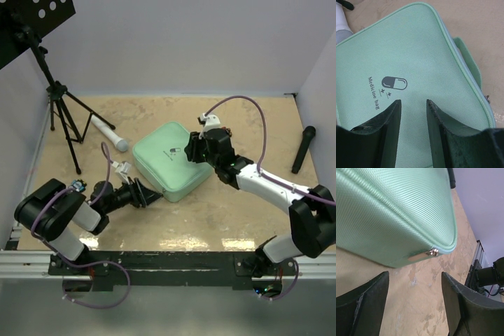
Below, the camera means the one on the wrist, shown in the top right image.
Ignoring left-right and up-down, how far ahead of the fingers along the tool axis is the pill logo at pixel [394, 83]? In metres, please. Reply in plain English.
0.048 metres or so.

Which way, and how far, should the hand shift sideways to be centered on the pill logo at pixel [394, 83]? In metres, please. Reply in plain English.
My estimate is 0.028 metres to the left.

